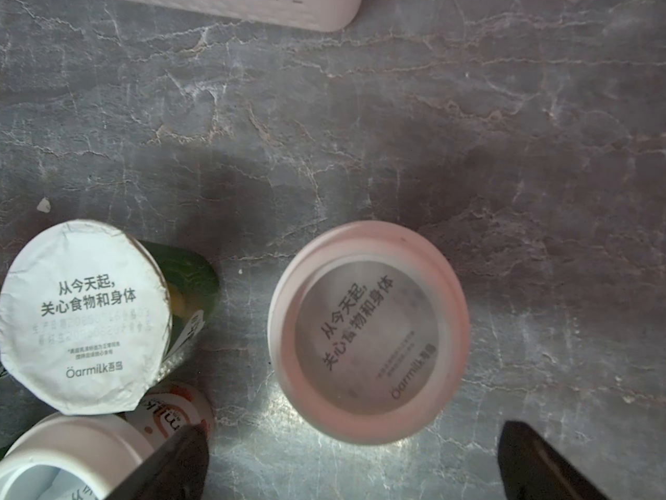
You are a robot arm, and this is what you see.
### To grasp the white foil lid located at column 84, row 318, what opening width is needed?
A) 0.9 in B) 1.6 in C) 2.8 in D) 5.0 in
C)

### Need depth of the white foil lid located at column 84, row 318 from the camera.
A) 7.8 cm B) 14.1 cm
B)

